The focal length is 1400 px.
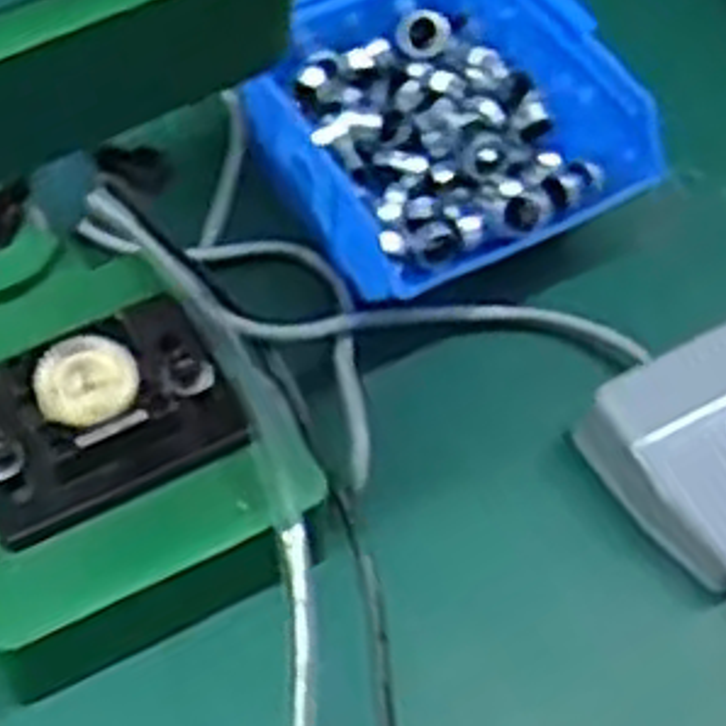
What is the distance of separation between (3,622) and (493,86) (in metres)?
0.293

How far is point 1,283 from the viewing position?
0.515 metres

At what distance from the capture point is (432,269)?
0.568 meters

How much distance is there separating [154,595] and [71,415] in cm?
6.5

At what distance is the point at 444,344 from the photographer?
1.779 ft

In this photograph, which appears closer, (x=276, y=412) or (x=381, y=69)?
(x=276, y=412)

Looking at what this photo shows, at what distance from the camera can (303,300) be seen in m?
0.588

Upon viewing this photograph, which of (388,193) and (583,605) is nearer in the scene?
(583,605)

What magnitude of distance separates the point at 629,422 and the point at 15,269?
23.2cm

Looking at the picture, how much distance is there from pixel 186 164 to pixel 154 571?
224 millimetres

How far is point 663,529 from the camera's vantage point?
19.85 inches

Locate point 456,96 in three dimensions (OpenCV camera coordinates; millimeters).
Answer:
(37, -107, 572)

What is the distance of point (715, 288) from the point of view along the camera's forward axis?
644mm

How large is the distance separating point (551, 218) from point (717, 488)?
133mm

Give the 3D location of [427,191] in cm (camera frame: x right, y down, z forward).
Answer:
(2.6, -6.9, 57.6)

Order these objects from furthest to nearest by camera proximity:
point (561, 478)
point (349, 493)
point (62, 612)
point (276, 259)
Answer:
point (276, 259), point (561, 478), point (349, 493), point (62, 612)

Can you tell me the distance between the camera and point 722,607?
0.503 meters

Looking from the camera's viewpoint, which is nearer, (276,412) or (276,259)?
(276,412)

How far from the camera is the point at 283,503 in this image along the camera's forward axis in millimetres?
450

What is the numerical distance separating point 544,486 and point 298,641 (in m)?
0.136

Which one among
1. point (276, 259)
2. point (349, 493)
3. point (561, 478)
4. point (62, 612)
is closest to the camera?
point (62, 612)

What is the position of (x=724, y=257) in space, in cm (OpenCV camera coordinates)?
(15.8, -4.6, 63.5)

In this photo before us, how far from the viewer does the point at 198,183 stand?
24.07 inches
